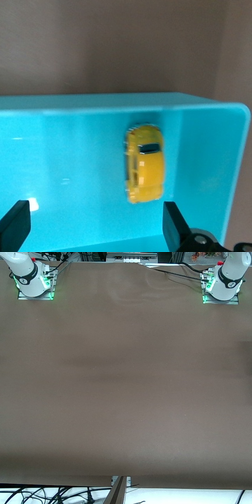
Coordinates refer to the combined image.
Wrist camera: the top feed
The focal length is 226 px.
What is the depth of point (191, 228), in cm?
26.5
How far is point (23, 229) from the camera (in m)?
0.139
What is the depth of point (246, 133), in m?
0.197
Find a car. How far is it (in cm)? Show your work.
Location: (145, 163)
Edges: (144, 124), (146, 201)
Size in the image = sqrt((146 - 144)^2 + (201 - 124)^2) = 77 px
True size: about 9.7 cm
Distance = focal length * true size / size in the image = 226 * 9.7 / 77 = 28.5 cm
